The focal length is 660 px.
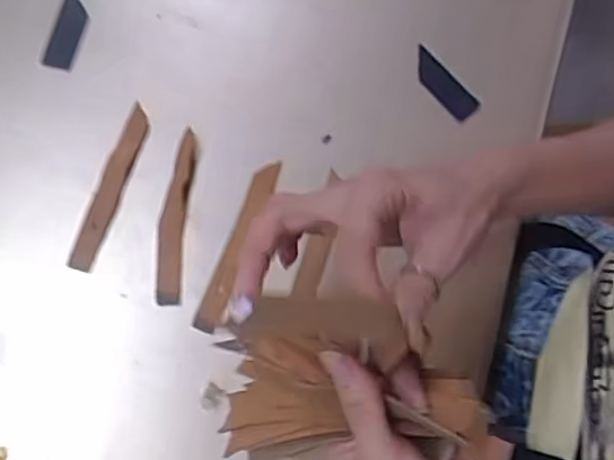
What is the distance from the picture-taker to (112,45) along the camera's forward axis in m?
0.483

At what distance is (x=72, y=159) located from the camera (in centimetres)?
46.3

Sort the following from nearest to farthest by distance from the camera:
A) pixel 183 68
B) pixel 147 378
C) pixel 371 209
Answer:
pixel 371 209 < pixel 147 378 < pixel 183 68

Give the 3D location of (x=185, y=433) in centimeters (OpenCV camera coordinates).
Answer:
(-7.7, 12.9, 41.7)

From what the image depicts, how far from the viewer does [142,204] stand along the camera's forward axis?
44.8 cm

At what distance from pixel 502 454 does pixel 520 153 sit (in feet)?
0.524

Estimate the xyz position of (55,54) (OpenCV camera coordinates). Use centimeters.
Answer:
(-18.2, -12.8, 47.9)

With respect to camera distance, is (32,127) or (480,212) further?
(32,127)

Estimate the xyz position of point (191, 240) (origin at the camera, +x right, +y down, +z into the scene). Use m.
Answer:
(-0.078, 0.007, 0.446)

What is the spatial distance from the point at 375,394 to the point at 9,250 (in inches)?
10.73

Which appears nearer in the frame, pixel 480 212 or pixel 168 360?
pixel 480 212

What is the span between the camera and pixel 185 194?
450 millimetres

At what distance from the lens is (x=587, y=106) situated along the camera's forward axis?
87.7 centimetres

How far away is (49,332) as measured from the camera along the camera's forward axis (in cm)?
43.0

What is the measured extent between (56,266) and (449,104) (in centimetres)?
30.5

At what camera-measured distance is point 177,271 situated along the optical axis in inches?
17.21

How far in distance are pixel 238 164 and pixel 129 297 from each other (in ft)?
0.393

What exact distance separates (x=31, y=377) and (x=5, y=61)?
0.226 meters

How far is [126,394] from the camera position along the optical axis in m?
0.422

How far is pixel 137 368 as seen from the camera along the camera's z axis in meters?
0.426

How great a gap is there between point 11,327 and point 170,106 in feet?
0.605

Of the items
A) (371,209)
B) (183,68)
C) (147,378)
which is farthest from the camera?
(183,68)

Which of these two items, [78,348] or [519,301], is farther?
[519,301]
